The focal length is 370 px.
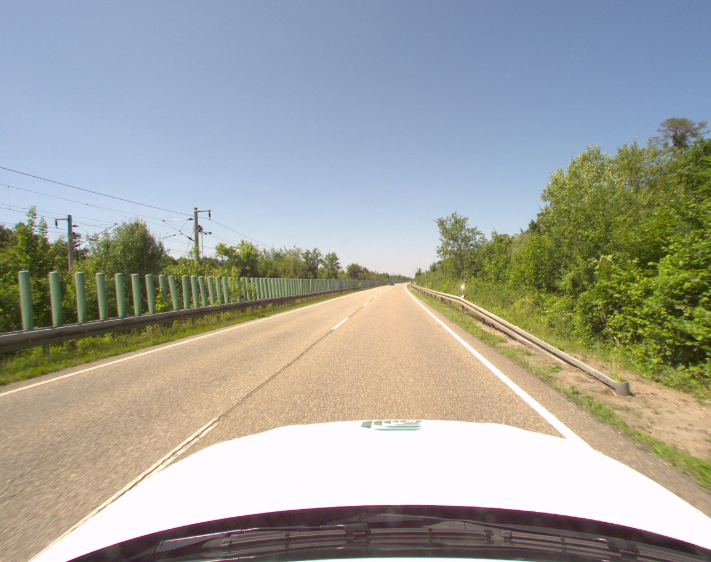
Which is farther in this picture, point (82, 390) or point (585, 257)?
point (585, 257)

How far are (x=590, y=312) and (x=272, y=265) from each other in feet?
82.2

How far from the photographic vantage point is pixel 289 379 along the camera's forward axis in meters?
6.06

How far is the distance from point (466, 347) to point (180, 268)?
17.9 m

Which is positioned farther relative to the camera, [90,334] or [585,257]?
[585,257]

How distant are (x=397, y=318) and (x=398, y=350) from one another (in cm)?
737

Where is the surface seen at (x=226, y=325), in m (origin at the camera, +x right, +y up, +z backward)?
(-4.77, -1.66, -14.43)

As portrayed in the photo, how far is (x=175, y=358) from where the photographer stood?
8.13 metres

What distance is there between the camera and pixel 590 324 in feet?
37.3

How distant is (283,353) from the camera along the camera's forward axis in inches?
333

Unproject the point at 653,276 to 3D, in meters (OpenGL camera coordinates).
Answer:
(6.42, 0.08, -7.45)

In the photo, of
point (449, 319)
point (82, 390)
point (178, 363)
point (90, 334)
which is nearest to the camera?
point (82, 390)

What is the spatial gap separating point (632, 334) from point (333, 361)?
7455mm

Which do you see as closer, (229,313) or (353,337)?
(353,337)

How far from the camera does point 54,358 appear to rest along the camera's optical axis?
8.25 m

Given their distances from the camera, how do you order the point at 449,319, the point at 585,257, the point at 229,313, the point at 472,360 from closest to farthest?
1. the point at 472,360
2. the point at 585,257
3. the point at 449,319
4. the point at 229,313

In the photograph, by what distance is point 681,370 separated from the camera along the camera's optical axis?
5.88 meters

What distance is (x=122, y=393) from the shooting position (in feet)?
18.4

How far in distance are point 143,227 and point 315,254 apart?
1311 inches

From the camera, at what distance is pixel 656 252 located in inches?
348

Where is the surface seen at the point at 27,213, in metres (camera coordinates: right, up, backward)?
(-10.07, 2.06, -12.40)

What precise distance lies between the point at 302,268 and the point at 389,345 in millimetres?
35274

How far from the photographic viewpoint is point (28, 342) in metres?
7.91
